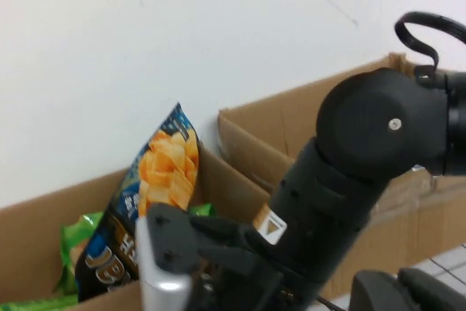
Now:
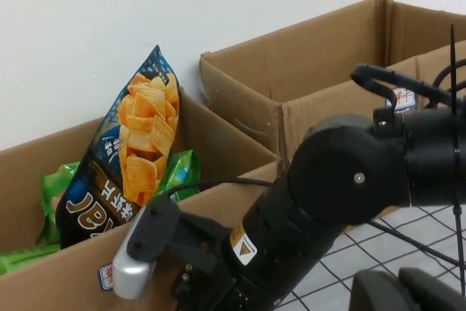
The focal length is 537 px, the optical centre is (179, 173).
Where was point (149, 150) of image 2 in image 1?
[168, 204]
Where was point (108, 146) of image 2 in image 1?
[128, 200]
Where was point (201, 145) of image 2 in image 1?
[219, 199]
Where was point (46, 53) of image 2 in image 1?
[71, 108]
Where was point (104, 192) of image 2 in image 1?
[123, 246]
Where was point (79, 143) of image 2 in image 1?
[99, 196]
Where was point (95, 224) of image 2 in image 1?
[112, 278]
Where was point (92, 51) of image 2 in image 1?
[115, 106]
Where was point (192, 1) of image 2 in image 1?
[212, 60]
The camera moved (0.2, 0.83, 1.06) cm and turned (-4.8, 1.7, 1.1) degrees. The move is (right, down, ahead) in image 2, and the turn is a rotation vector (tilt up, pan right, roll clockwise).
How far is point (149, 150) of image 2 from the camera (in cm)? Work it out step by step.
In image 1: (168, 204)
Lens distortion: small
With the camera's turn undone = (168, 204) rotated by (4.8, -1.7, -1.1) degrees = (152, 159)
Parallax in y = 159 - 150 = 9 px, too small to triangulate
Depth ≈ 50.7 cm
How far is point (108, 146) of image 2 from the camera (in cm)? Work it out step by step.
In image 1: (128, 200)
Lens distortion: small
With the camera's turn undone = (128, 200) rotated by (4.8, -1.7, -1.1) degrees = (112, 156)
Parallax in y = 156 - 146 = 10 px
Pixels from centre = 156 - 173 = -17 px
Depth = (focal length × move down - pixels from centre × move ahead) / parallax = (537 × 0.83 - (-17) × 1.06) / 10 = (445.71 - (-18.02)) / 10 = 463.73 / 10 = 46.4 cm
